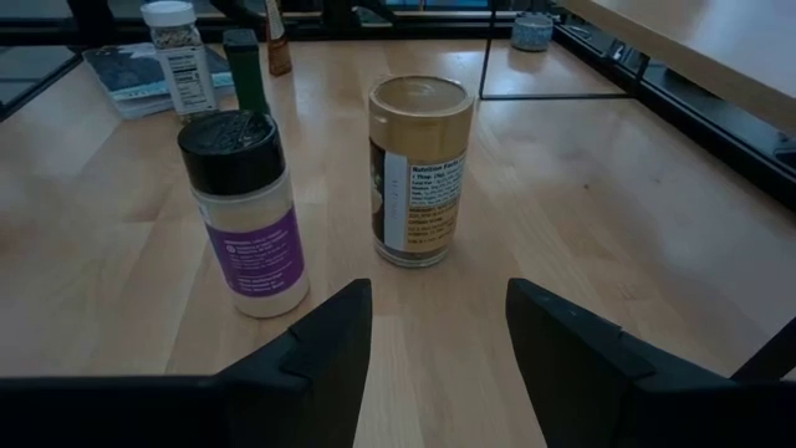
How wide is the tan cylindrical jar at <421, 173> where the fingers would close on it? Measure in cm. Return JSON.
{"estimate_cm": 5.5}
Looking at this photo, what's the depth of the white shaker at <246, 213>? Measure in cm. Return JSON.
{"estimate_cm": 18.9}
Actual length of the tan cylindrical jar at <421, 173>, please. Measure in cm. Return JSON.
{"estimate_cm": 12.2}
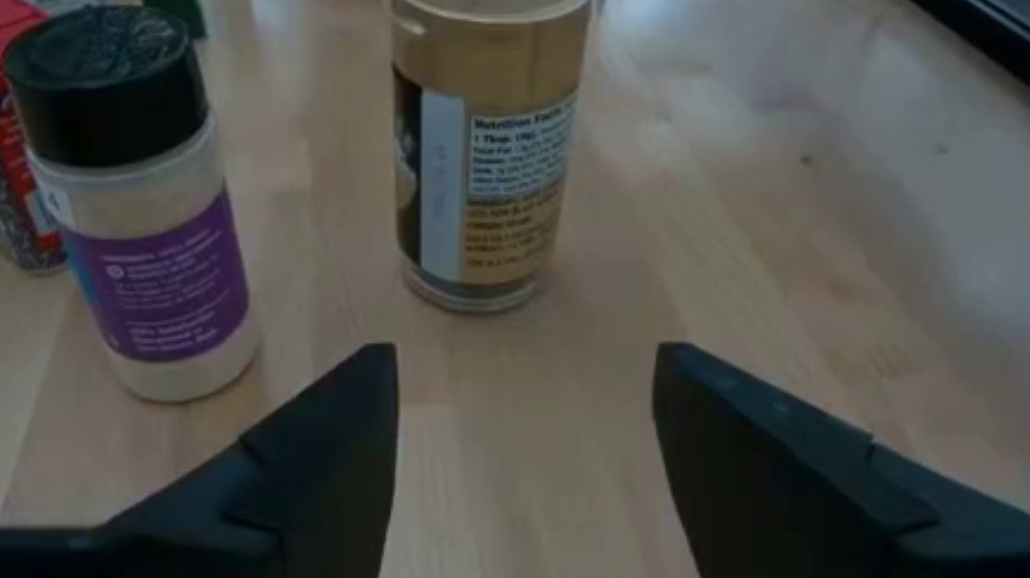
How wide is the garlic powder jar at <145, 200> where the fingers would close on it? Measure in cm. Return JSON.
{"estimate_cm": 4.3}
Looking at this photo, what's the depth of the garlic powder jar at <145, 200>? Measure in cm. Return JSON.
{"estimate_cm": 18.6}
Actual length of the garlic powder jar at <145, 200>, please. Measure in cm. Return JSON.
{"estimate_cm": 11.5}
